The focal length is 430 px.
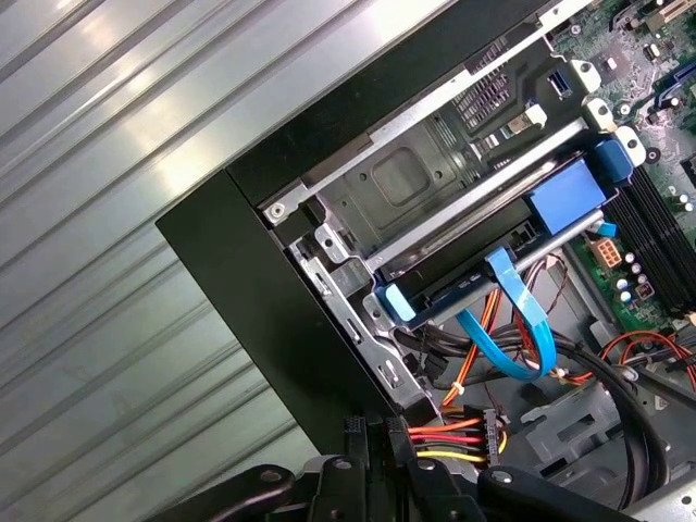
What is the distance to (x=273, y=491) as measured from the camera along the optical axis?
9.8cm

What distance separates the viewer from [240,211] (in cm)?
16.4

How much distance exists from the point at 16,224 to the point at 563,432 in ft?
1.454

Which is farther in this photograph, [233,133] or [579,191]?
[233,133]

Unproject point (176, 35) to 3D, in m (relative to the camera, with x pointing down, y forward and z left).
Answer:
(-0.177, 0.326, 0.131)

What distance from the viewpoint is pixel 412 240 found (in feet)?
0.601

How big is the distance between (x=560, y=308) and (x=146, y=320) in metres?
0.332

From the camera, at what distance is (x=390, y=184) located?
12.99 inches

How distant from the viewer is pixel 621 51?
302 millimetres

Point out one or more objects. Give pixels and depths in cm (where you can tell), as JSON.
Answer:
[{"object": "disk", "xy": [451, 291], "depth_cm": 18.9}, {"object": "blue data cable", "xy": [541, 344]}]

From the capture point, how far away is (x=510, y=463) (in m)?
0.313

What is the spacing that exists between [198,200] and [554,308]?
283 millimetres

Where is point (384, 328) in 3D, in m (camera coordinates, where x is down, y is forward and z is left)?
(0.026, 0.183, -0.015)

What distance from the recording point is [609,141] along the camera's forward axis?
6.64 inches

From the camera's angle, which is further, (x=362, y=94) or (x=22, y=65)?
(x=22, y=65)

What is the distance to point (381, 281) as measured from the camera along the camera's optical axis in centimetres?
18.8

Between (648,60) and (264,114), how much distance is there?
28.1 cm

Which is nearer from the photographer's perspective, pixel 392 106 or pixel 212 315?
pixel 392 106
